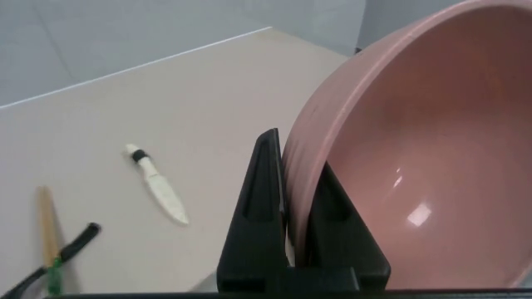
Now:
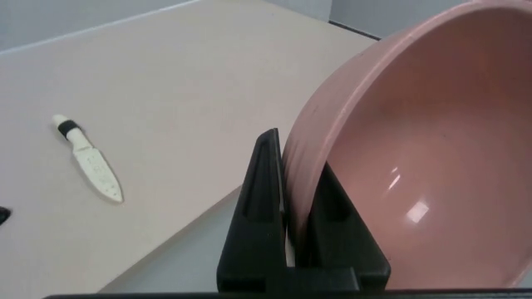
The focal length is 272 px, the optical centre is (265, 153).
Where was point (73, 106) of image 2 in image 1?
[140, 134]
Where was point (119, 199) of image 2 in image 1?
[186, 222]
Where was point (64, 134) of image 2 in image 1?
[136, 161]
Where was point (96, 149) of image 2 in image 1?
[163, 177]
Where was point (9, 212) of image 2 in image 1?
[99, 228]
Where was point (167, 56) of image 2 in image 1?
[216, 91]
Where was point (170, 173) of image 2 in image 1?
[226, 201]
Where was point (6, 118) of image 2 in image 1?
[88, 144]
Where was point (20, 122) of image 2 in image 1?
[99, 149]
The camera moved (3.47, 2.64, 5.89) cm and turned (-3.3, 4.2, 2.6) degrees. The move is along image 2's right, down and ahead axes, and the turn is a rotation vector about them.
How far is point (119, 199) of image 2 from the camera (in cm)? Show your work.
Match in image 1: (186, 222)
Lens distortion: small
Corrected for the turn = (186, 222) rotated by (3.3, -4.2, -2.6) degrees = (168, 211)
Parallax in x = 168 - 119 = 49 px
Pixels from centre = 168 - 265 = -97 px
Depth = (focal length · move right - pixels from centre · move ahead) / parallax = (272 · 3.47 - (-97) · 5.89) / 49 = (943.84 - (-571.33)) / 49 = 1515.17 / 49 = 30.9 cm
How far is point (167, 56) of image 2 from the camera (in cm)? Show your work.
Match in image 1: (216, 91)
Lens distortion: small
Corrected for the turn = (216, 91) rotated by (3.3, -4.2, -2.6) degrees = (191, 76)
Parallax in x = 191 - 167 = 24 px
Pixels from centre = 191 - 265 = -74 px
Depth = (focal length · move right - pixels from centre · move ahead) / parallax = (272 · 3.47 - (-74) · 5.89) / 24 = (943.84 - (-435.86)) / 24 = 1379.7 / 24 = 57.5 cm
